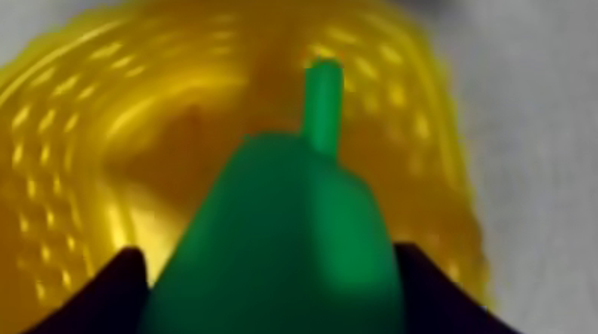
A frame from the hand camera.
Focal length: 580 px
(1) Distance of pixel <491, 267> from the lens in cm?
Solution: 30.8 cm
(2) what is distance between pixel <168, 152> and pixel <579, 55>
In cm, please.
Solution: 24.1 cm
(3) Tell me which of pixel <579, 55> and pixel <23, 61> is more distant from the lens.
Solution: pixel <579, 55>
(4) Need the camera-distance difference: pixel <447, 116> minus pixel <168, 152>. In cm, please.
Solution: -8.1 cm
